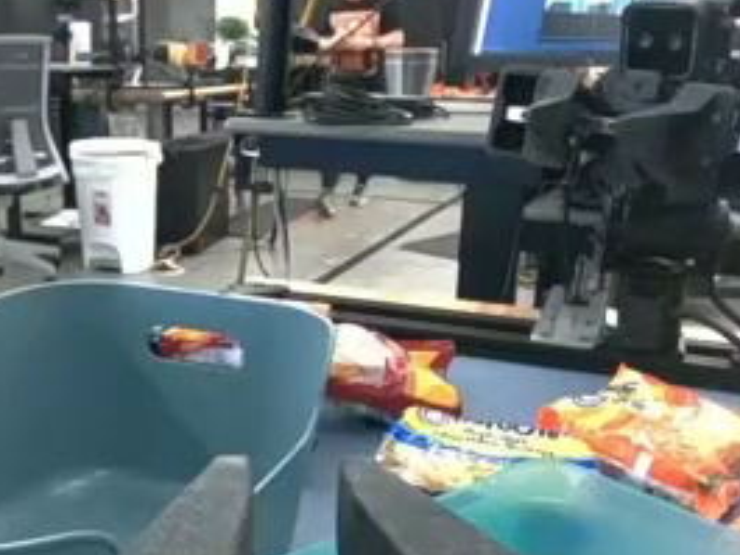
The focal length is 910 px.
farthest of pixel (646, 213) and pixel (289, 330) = pixel (646, 213)
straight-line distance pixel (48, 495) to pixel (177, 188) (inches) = 165
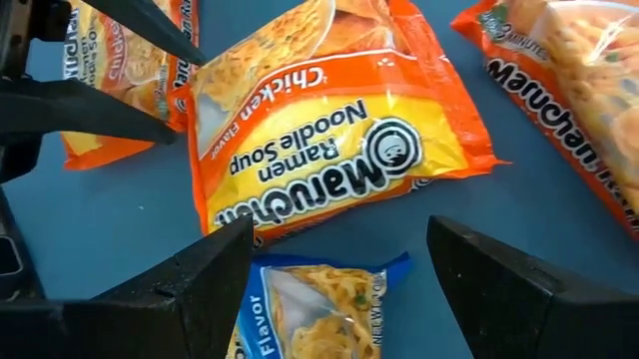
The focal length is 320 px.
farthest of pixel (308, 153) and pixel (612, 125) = pixel (308, 153)
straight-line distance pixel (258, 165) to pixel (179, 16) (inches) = 5
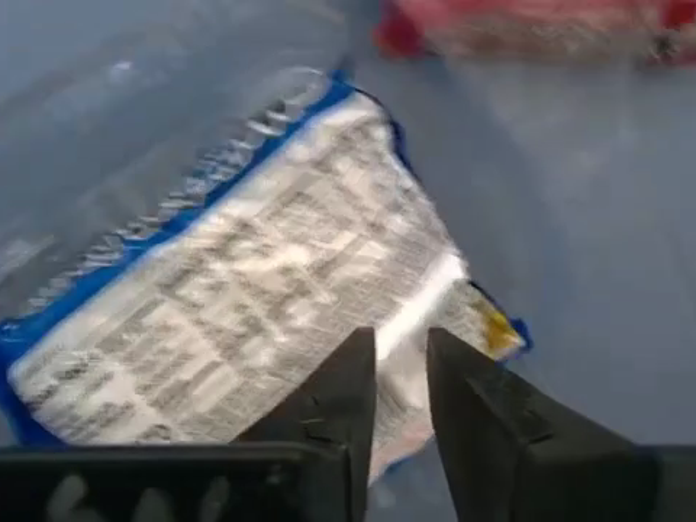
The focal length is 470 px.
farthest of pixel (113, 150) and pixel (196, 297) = pixel (113, 150)
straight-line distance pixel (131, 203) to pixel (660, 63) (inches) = 8
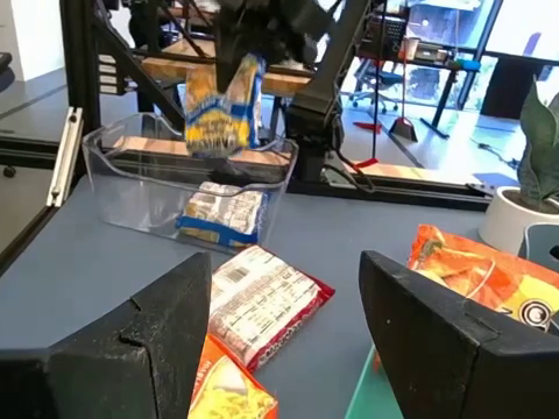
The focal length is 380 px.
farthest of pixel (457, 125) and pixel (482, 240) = pixel (457, 125)
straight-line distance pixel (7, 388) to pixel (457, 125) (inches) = 188
